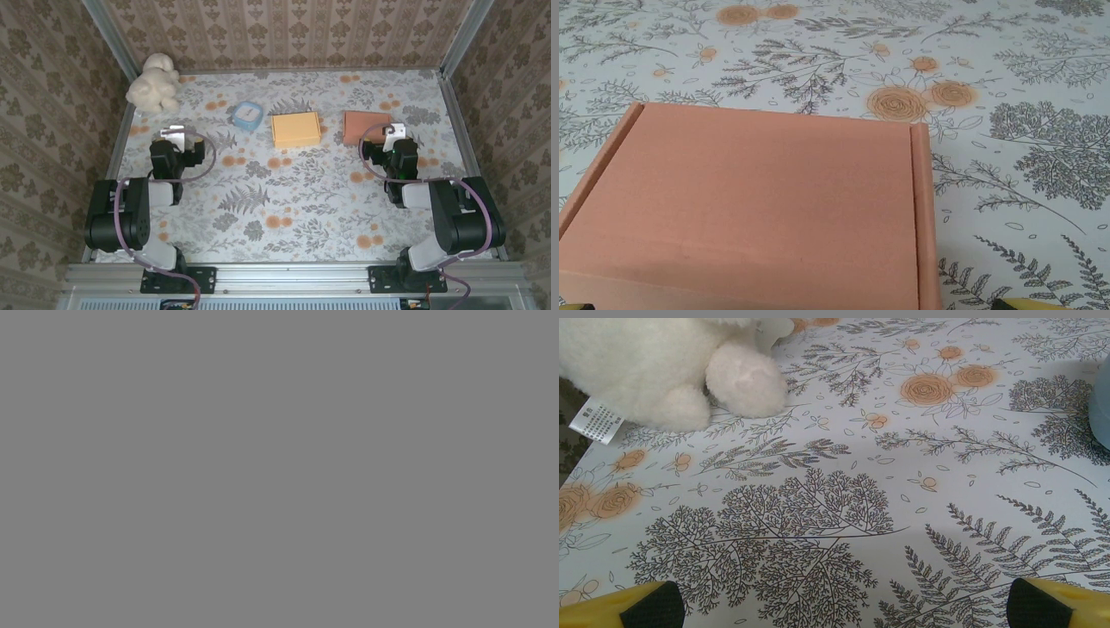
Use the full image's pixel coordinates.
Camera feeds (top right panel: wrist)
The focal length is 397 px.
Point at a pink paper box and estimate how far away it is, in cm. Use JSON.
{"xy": [747, 211], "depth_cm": 16.3}
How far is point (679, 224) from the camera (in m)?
0.16
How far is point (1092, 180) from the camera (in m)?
0.22
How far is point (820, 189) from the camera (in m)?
0.17
